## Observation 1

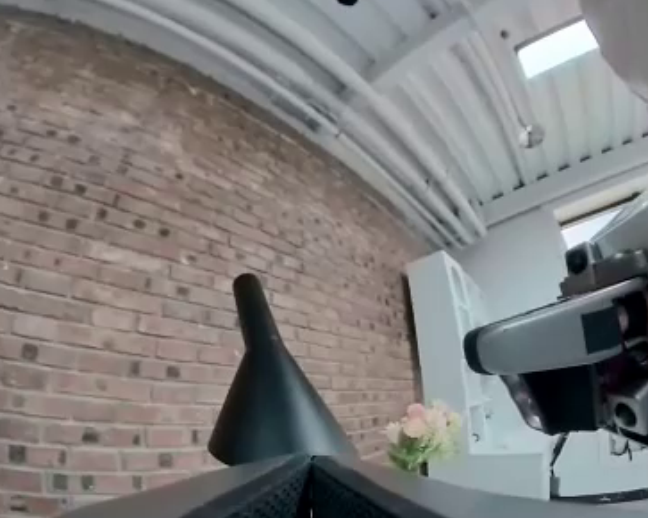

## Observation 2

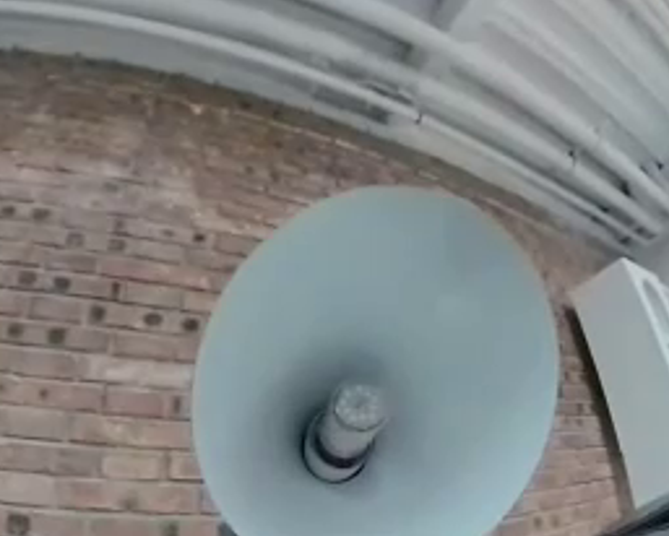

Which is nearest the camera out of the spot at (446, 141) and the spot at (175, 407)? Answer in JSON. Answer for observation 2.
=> {"estimate": "spot at (175, 407)"}
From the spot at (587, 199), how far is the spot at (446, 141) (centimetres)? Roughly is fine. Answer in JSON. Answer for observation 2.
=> {"estimate_cm": 100}
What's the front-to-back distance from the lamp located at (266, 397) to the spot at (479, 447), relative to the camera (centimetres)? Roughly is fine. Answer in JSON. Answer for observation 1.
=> {"estimate_cm": 91}
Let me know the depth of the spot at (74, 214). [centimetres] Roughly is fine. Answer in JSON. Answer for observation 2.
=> {"estimate_cm": 82}
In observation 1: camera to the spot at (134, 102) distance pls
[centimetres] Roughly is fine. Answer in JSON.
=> {"estimate_cm": 87}
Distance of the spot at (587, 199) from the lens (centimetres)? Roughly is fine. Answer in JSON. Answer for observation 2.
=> {"estimate_cm": 208}
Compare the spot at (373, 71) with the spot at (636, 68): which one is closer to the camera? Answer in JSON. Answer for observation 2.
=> {"estimate": "spot at (373, 71)"}
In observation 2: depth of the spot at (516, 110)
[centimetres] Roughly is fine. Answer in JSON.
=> {"estimate_cm": 171}
